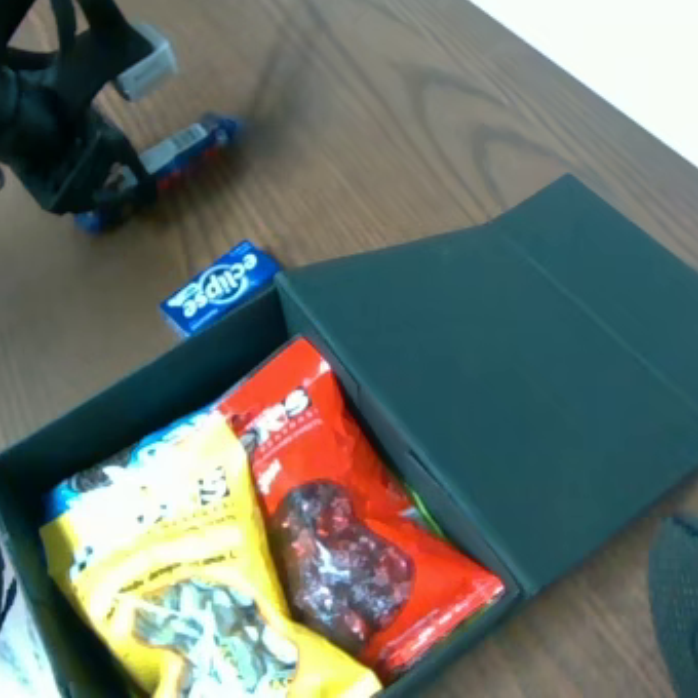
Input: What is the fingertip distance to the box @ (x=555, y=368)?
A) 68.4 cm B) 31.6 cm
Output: B) 31.6 cm
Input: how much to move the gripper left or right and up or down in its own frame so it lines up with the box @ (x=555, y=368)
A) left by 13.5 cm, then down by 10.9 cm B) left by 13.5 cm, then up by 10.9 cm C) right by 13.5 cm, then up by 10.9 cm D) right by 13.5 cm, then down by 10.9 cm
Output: D) right by 13.5 cm, then down by 10.9 cm
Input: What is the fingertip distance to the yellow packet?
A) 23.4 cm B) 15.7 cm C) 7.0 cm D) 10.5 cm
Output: A) 23.4 cm
